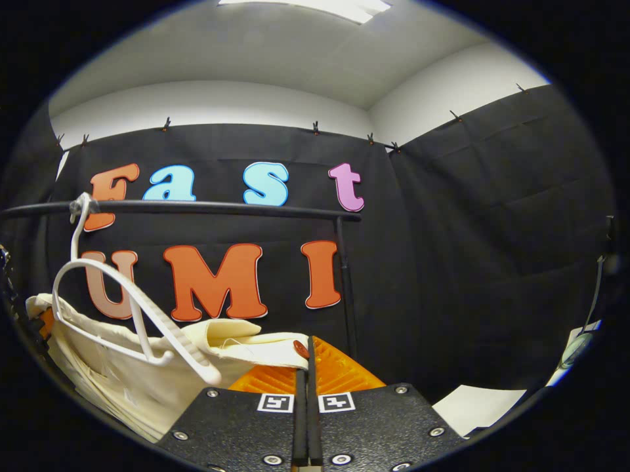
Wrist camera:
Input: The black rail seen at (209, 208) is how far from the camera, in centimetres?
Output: 25.0
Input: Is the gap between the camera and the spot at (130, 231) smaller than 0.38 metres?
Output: No
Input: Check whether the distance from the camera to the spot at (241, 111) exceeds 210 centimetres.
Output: No
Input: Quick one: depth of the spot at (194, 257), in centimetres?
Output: 71.9
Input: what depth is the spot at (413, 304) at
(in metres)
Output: 1.066
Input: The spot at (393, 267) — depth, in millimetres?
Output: 1059
